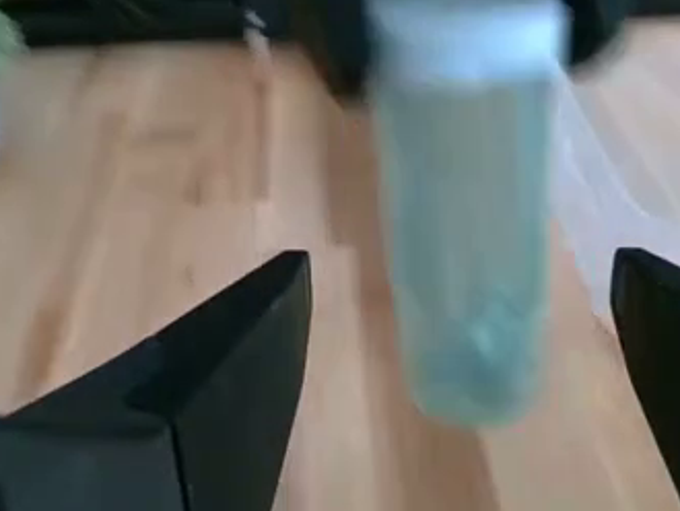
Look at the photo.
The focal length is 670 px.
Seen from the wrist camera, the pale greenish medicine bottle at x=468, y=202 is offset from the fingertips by 0.3 centimetres left.
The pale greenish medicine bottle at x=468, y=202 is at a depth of 9.0 centimetres.
